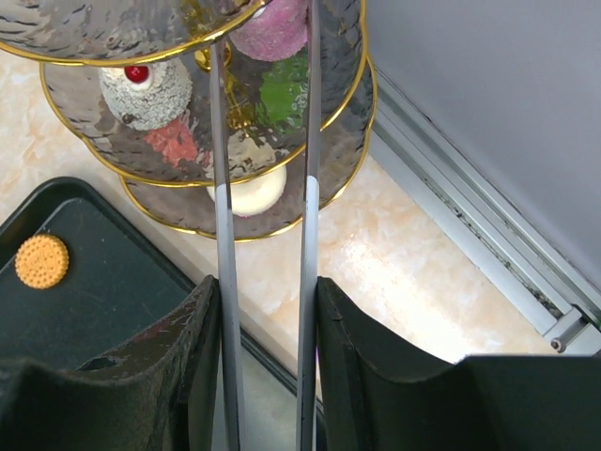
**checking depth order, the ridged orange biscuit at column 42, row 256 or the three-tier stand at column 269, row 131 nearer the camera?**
Pretty sure it's the three-tier stand.

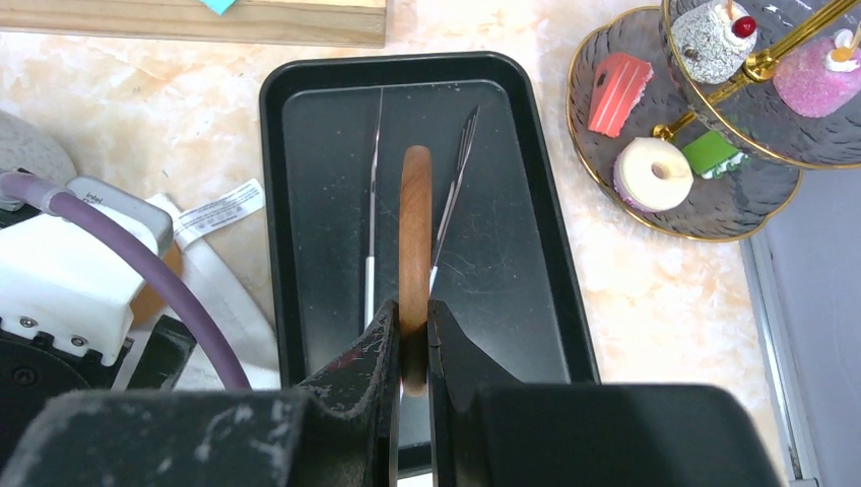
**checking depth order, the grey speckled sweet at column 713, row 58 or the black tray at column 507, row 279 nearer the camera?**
Pretty sure it's the grey speckled sweet.

